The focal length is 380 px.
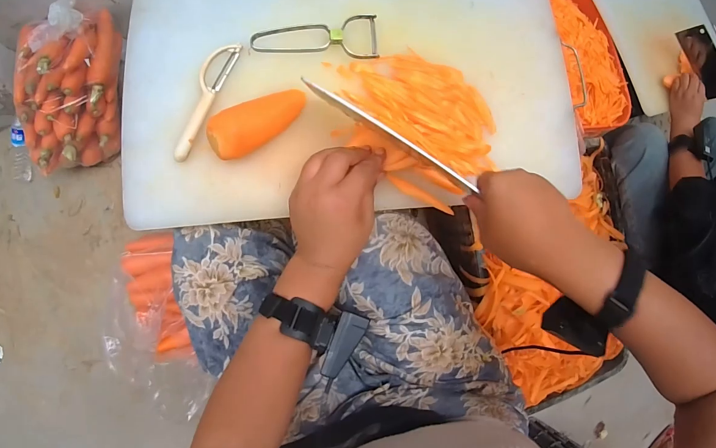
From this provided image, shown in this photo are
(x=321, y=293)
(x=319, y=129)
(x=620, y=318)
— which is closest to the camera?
(x=620, y=318)

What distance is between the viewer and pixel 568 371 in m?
0.588

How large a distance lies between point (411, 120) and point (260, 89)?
0.544 ft

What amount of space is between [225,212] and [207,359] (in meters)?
0.177

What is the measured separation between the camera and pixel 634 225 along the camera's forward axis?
589 mm

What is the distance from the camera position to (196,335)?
1.296 feet

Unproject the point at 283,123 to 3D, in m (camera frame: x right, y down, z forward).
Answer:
(-0.076, -0.104, 0.374)

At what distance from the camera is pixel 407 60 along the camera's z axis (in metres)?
0.388

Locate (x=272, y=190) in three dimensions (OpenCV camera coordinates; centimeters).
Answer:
(-8.9, -3.5, 38.7)

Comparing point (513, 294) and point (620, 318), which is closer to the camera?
point (620, 318)

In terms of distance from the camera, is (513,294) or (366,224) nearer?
(366,224)

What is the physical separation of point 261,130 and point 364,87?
12.2 cm

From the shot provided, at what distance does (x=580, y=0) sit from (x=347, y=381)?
30.62 inches

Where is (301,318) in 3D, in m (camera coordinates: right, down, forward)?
(-0.050, 0.084, 0.325)

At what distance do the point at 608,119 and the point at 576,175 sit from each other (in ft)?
0.857

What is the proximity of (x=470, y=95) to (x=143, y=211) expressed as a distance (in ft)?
1.276

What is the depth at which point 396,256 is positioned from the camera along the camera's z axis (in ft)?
1.332

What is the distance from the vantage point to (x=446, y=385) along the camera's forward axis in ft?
1.363

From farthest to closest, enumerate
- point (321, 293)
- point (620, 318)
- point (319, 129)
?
point (319, 129), point (321, 293), point (620, 318)

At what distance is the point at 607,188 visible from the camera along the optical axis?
63.5cm

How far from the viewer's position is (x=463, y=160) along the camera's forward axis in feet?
1.324

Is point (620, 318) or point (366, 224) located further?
point (366, 224)

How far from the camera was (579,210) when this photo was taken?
59.6 cm
